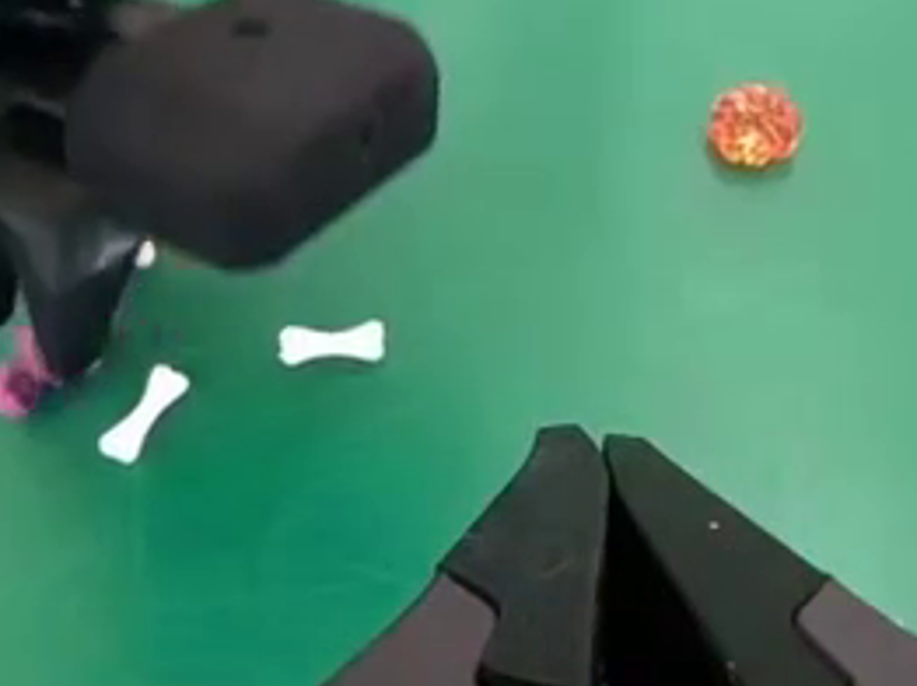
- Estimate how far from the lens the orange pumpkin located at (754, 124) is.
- approx. 30 centimetres
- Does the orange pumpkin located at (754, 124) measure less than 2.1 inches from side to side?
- yes
